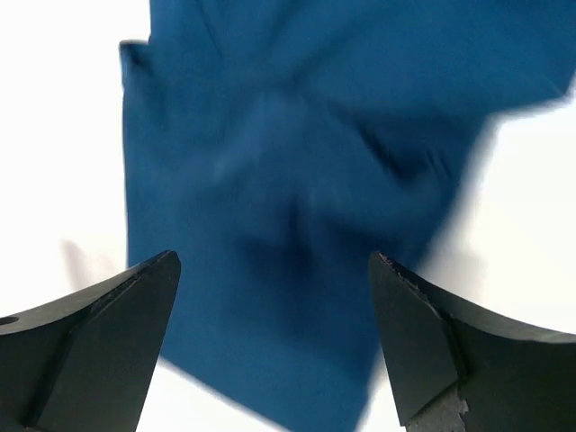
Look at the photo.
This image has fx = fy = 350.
distance from camera to the surface at [212, 110]: 21 cm
distance from camera to the surface at [6, 328]: 7 cm
distance from camera to the surface at [281, 57]: 18 cm
distance from camera to the surface at [372, 145]: 17 cm
distance from camera to the surface at [330, 33]: 17 cm
